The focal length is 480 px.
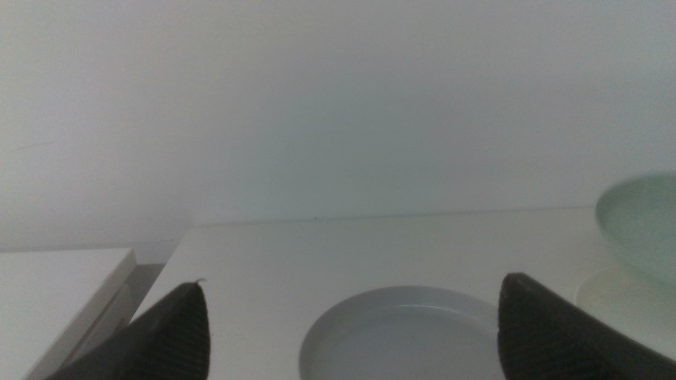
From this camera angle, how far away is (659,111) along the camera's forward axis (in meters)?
0.609

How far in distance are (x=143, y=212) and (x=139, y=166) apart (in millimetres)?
68

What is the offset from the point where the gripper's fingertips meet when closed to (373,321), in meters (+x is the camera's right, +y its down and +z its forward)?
(0.029, 0.091, 0.325)

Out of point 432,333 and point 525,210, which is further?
point 525,210

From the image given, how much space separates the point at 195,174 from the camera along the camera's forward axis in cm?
63.3

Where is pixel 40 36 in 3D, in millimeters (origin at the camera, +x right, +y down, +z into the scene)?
(-348, -180, 561)

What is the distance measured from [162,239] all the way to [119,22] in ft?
0.938

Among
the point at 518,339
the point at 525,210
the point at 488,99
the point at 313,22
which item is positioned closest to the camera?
the point at 518,339

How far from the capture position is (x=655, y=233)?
1.582 feet

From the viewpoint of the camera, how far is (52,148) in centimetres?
61.6

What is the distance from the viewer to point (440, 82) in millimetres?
589

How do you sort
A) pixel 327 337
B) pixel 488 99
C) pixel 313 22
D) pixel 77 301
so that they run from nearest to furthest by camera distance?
pixel 327 337, pixel 77 301, pixel 313 22, pixel 488 99

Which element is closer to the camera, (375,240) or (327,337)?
(327,337)

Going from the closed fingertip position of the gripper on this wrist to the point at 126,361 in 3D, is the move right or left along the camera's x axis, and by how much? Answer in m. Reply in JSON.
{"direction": "left", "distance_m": 0.040}

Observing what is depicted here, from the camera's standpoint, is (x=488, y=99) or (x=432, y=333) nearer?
(x=432, y=333)

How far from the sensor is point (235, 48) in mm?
570

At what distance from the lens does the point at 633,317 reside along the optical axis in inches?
16.86

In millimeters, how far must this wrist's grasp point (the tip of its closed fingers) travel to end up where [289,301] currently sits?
378

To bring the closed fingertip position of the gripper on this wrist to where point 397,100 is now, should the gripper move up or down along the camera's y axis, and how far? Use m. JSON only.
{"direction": "up", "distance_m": 0.143}

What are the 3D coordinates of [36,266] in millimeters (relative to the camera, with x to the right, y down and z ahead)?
(-359, 91, 573)

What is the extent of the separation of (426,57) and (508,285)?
50.3cm

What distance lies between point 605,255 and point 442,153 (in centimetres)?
22.1

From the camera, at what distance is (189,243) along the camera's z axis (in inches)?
24.49

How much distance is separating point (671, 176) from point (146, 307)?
22.03 inches

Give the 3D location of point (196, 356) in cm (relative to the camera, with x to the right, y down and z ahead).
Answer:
(-3.2, 3.8, 11.0)

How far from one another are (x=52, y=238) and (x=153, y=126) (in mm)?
228

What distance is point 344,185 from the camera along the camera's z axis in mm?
639
